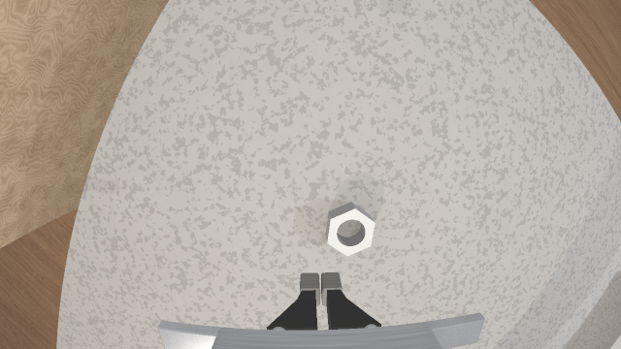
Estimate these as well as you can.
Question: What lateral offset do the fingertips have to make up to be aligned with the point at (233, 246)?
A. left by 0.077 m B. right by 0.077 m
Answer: A

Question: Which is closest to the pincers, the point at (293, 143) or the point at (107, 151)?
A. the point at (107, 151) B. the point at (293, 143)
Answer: B

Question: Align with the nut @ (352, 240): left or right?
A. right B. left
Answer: A

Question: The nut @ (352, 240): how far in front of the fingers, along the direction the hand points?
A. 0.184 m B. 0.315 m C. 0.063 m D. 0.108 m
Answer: D

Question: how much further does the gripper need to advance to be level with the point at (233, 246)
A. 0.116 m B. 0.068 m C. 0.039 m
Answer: A

